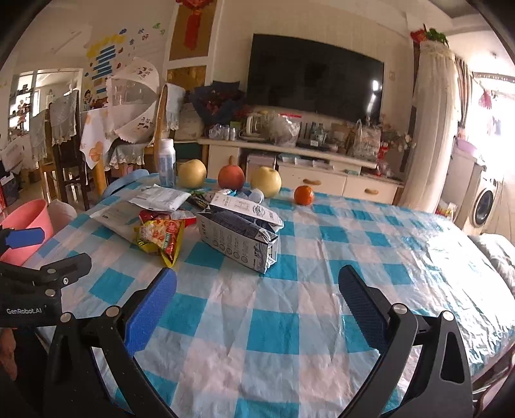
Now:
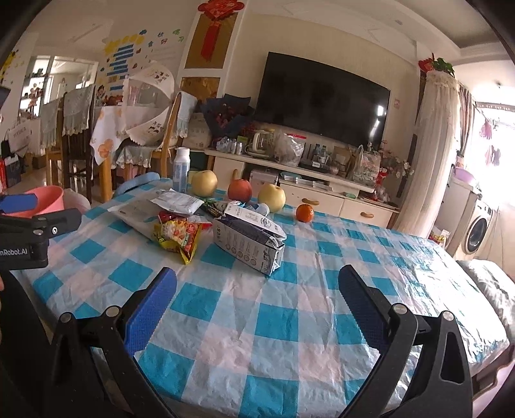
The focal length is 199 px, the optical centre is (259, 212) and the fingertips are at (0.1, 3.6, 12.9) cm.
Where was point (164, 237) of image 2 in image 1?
[143, 240]
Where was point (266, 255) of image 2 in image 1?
[257, 251]
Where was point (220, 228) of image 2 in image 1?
[204, 223]
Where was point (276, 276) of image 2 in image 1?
[273, 274]
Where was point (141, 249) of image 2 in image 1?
[123, 255]
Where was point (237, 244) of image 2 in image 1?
[224, 240]
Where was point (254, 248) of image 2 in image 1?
[243, 244]
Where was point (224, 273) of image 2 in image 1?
[210, 275]
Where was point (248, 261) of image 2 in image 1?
[239, 259]
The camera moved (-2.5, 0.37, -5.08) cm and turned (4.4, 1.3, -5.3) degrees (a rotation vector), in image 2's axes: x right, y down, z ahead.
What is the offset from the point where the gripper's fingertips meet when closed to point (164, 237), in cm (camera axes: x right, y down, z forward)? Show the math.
In image 1: (143, 240)
Lens distortion: too large to triangulate
Depth by eye: about 29.9 cm
Right of the camera: about -15.5 cm
Down from the camera: about 4.0 cm
Offset = (right, down, depth) - fingertips = (-15.5, 4.0, 29.9) - (0.1, 3.6, 12.9) = (-15.6, 0.4, 17.0) cm
Would the fingertips close on that exact spot? no
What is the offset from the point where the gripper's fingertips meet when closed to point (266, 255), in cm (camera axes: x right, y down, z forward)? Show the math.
In image 1: (257, 251)
Lens distortion: small
Corrected for the turn = (257, 251) rotated by (-4.4, -1.3, 5.3) degrees = (248, 267)
Disparity in x = 248 - 266 = -18 px
Pixels from centre = 248 - 259 = -11 px
Depth = (focal length * move right - pixels from centre * move ahead) / disparity = (199 * (-2.5) - (-11) * (-5.08)) / (-18) = (-497.5 - 55.88) / (-18) = -553.38 / (-18) = 30.7 cm
Right of the camera = (x - centre x) * depth / focal length = (266 - 259) * 30.7 / 199 = 1.1 cm
Down from the camera = (y - centre y) * depth / focal length = (255 - 212) * 30.7 / 199 = 6.6 cm
Offset = (right, down, depth) - fingertips = (1.1, 6.6, 30.7) - (0.1, 3.6, 12.9) = (1.0, 3.0, 17.8) cm
Would the fingertips close on that exact spot? no
